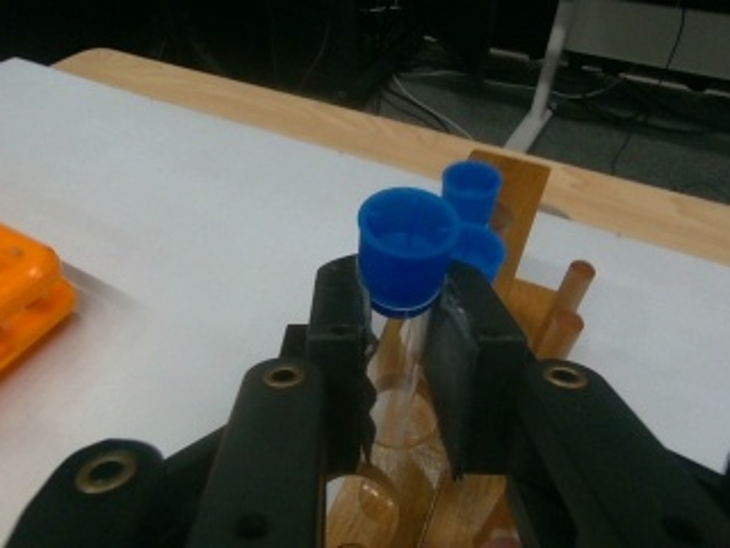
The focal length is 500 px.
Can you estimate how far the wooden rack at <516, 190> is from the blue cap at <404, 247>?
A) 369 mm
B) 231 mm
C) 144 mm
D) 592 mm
C
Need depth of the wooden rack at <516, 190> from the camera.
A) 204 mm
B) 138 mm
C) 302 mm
A
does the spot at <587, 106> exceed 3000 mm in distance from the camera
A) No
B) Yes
A
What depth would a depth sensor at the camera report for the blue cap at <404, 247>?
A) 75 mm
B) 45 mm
A
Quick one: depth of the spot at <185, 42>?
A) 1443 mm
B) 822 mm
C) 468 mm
A
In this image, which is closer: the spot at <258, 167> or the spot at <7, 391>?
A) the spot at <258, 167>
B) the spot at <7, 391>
B
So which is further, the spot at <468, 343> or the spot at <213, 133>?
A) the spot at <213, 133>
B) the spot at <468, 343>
A
